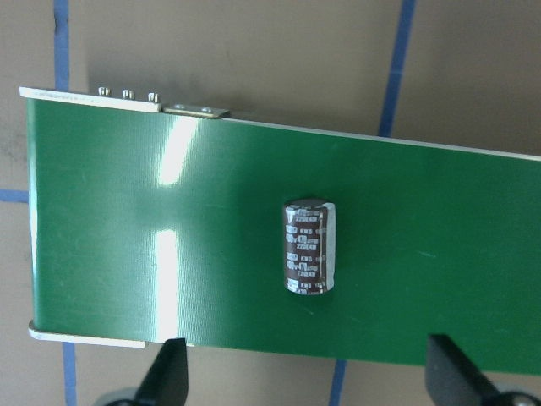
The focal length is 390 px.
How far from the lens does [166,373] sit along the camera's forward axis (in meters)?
0.119

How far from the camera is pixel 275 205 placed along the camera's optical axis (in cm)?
23.7

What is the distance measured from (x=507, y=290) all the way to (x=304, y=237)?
0.142m

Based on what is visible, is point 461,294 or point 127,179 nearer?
point 127,179

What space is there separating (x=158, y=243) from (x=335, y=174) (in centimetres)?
11.6

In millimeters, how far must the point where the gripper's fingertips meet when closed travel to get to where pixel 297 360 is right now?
203

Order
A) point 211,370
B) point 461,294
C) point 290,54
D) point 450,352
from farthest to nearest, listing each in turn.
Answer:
point 211,370
point 290,54
point 461,294
point 450,352

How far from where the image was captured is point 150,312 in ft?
0.834

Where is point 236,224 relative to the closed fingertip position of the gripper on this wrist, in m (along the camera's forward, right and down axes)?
(0.080, -0.035, -0.045)

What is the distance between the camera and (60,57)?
0.905 ft

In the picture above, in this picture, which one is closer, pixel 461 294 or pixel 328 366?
pixel 461 294

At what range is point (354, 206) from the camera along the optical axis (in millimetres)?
239

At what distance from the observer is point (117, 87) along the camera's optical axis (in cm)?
28.2

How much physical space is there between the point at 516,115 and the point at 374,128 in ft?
0.349

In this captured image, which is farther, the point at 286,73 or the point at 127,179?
the point at 286,73

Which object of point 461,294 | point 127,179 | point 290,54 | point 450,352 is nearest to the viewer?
point 450,352

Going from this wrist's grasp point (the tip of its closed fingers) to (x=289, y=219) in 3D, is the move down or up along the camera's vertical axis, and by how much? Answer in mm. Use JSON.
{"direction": "up", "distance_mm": 48}

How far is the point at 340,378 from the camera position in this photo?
35.1 centimetres

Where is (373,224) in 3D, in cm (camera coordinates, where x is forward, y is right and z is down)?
(24.2, 6.1, 1.4)

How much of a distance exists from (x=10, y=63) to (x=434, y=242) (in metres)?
0.316

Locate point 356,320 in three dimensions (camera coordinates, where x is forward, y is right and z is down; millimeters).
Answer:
(259, 54, 78)

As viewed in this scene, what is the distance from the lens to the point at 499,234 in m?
0.245

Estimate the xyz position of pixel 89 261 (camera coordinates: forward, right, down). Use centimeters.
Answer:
(24.4, -11.5, 3.7)

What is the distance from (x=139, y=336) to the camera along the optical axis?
0.258m

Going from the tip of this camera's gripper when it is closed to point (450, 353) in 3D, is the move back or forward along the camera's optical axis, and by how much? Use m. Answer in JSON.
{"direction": "back", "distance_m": 0.033}

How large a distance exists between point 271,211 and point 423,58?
15.9 centimetres

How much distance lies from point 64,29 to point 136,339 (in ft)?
0.717
